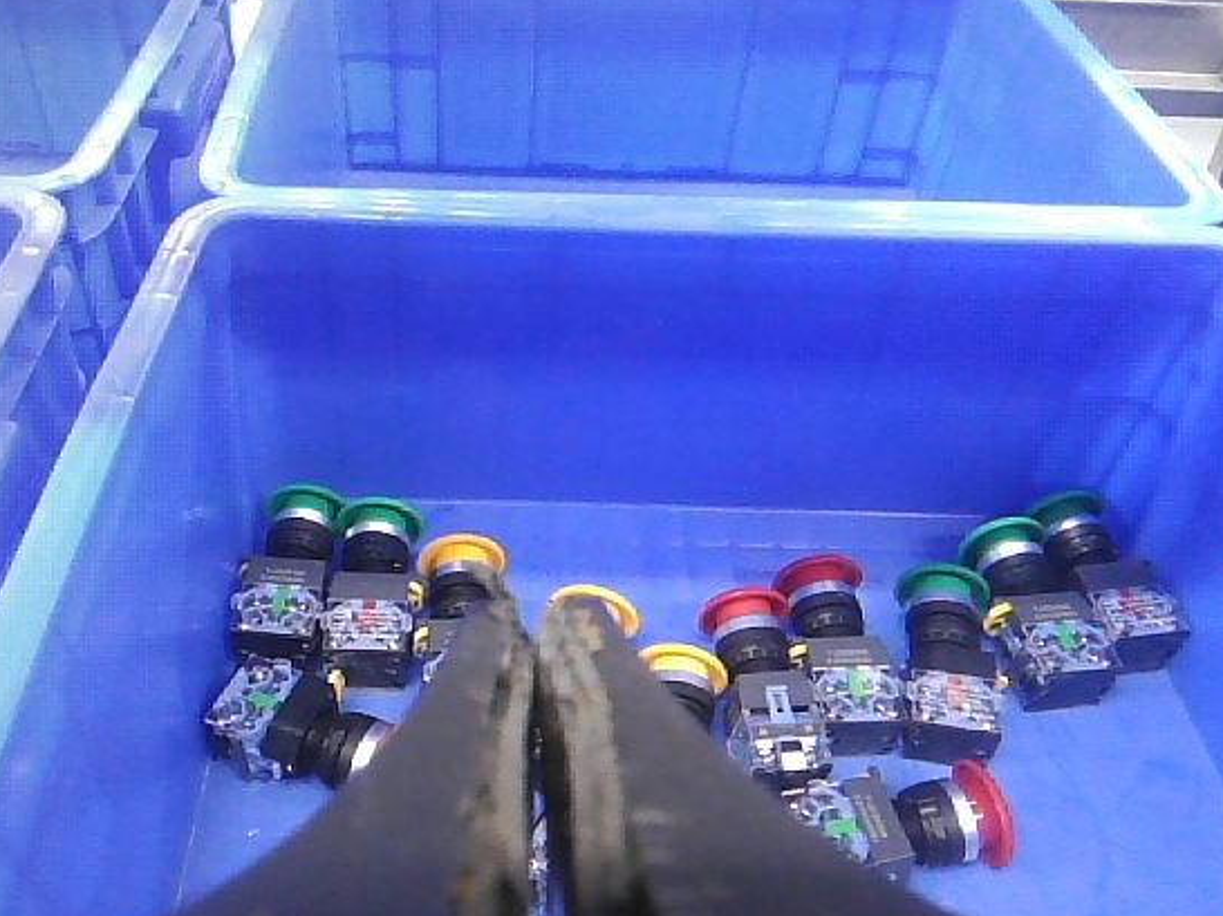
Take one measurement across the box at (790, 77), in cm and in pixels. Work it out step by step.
True size ≈ 42.4 cm
Edge pixels: (240, 64), (1127, 86)
Size in pixels = sqrt((1127 - 240)^2 + (86 - 64)^2) = 887 px
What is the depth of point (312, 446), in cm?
49.4
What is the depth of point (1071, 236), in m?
0.434
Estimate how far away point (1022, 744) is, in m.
0.445
